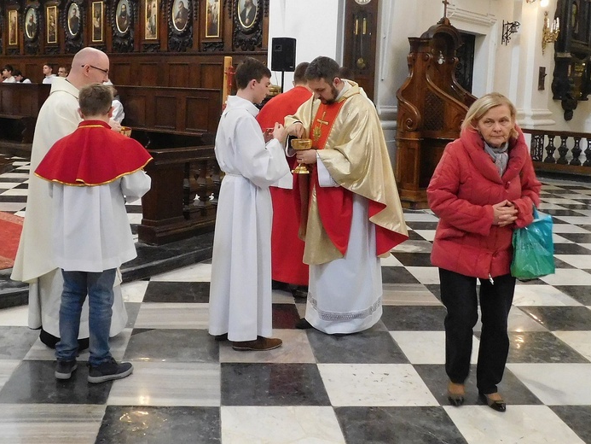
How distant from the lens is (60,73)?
12.4 meters

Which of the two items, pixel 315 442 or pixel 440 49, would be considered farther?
pixel 440 49

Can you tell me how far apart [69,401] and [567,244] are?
557 cm

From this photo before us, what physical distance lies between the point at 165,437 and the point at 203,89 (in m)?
9.29

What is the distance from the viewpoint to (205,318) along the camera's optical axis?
14.7ft

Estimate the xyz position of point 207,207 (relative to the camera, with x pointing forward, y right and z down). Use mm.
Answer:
(6650, -818, -139)

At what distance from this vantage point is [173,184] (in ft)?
20.5

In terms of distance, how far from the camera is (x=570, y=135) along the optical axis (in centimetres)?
1236

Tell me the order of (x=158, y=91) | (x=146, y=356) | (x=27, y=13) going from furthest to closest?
(x=27, y=13)
(x=158, y=91)
(x=146, y=356)

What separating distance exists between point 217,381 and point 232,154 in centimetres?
116

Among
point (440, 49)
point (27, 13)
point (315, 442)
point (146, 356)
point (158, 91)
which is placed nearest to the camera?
point (315, 442)

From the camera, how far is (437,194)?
3094 millimetres

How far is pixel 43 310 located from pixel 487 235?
229 centimetres

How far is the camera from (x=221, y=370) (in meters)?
3.66

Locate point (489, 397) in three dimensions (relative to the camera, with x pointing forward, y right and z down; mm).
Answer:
(3293, 897, 809)

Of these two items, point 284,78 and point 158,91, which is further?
point 158,91

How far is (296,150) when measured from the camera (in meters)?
4.18

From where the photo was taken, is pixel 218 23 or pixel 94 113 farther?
pixel 218 23

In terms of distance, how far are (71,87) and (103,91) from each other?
1.60 feet

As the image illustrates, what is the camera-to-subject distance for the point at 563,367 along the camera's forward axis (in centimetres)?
389

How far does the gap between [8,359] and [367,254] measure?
2.08 metres

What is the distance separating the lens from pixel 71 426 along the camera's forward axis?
297 cm

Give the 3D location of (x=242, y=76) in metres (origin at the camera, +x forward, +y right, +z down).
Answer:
(3.76, -0.28, -0.77)
